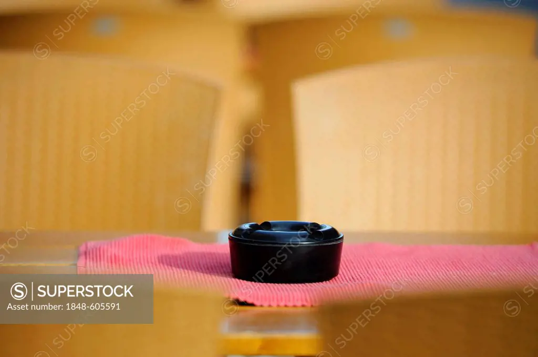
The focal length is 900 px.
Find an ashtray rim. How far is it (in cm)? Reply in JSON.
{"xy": [286, 232], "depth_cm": 82.6}
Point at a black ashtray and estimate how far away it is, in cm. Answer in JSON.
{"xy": [285, 252], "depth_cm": 81.7}
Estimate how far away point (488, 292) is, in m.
0.54
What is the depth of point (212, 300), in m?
0.56
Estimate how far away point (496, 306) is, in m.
0.54
